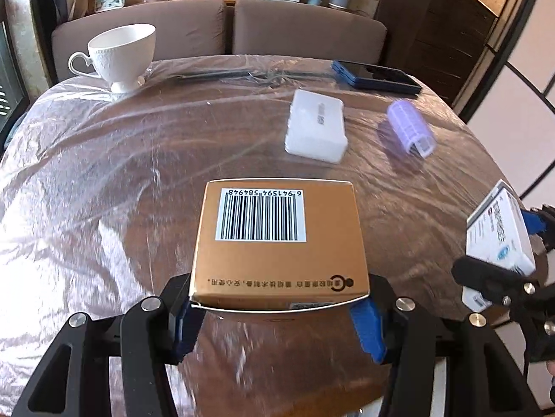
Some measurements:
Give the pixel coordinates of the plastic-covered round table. (109, 178)
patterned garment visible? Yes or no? no
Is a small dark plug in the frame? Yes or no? no
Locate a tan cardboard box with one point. (279, 242)
